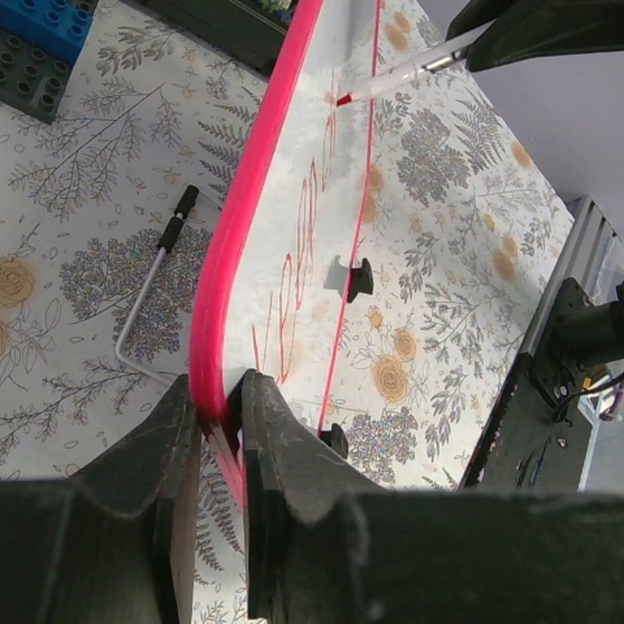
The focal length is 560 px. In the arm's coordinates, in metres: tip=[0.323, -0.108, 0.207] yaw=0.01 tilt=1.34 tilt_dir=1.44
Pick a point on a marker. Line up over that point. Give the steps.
Marker: pixel (445, 55)
Going straight down, the gripper lands at: (49, 480)
Offset right in the picture: about 0.090 m
Offset up in the picture: about 0.153 m
Picture right, in the arm's axes = (cos(yaw), sin(yaw)) = (cos(0.01), sin(0.01)) = (1.000, 0.010)
Picture up, in the arm's axes = (-sin(yaw), cos(yaw)) = (-0.010, 1.000)
Move = offset right * picture right + offset up * picture up = 0.090 * (1.000, 0.010) + 0.153 * (-0.010, 1.000) = (0.088, 0.154) m
New position = tip + move = (0.323, -0.108) + (0.088, 0.154) = (0.411, 0.046) m
Length of the move = sqrt(0.088^2 + 0.154^2) = 0.177 m
Lined up already (within 0.02 m)? 0.177 >= 0.02, so no
